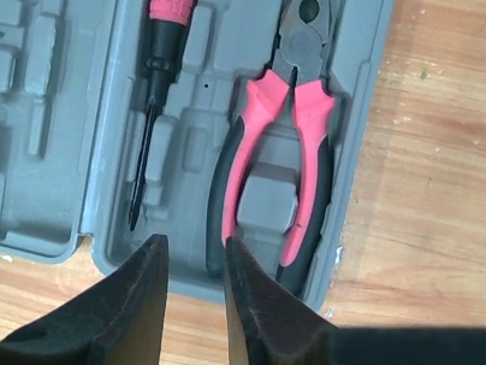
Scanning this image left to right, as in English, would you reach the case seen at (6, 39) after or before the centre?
Before.
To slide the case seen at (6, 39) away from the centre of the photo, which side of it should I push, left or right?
Right.
